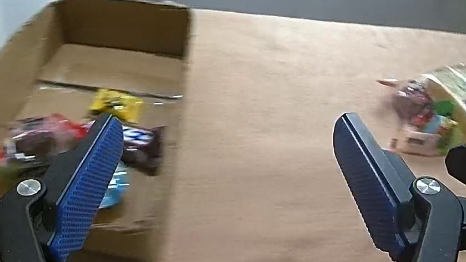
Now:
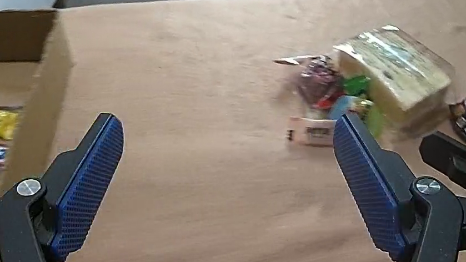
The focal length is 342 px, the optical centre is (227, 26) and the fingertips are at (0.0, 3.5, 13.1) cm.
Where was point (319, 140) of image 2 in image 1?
[414, 149]
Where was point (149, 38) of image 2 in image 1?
[262, 47]
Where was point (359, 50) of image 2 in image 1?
[444, 80]
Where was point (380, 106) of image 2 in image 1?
[461, 127]
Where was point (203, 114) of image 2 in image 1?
[319, 119]
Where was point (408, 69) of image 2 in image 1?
out of view
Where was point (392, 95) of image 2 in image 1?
out of view
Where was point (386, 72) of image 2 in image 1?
out of view
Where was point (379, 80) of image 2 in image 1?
[460, 106]
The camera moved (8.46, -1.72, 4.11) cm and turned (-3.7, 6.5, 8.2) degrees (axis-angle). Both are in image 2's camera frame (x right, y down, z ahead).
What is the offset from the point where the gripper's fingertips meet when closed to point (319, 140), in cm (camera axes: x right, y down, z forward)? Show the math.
Match in image 1: (414, 149)
Lens distortion: too large to triangulate
Depth by eye ≈ 25.5 cm
Right of the camera ≈ 7.3 cm
Down from the camera ≈ 9.1 cm
Offset = (right, down, depth) − fingertips = (7.3, 9.1, 25.5) − (0.0, 3.5, 13.1) = (7.3, 5.6, 12.4) cm
Between the fingers? no
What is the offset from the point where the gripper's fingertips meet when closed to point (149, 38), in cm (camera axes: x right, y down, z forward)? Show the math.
Match in image 1: (262, 47)
Lens distortion: small
Without the rotation = (262, 47) rotated by (3.7, -6.5, -8.2) degrees = (224, 22)
Shift in x = 224 − 149 = 75 px
Pixels from centre = 224 − 227 = -3 px
Depth = (focal length × move right − pixels from centre × move ahead) / shift = (342 × 8.46 − (-3) × 4.11) / 75 = (2893.32 − (-12.33)) / 75 = 2905.65 / 75 = 38.7 cm
Right of the camera ≈ -9.0 cm
Down from the camera ≈ 1.3 cm
Offset = (right, down, depth) − fingertips = (-9.0, 1.3, 38.7) − (0.0, 3.5, 13.1) = (-9.0, -2.2, 25.6) cm
Between the fingers? no
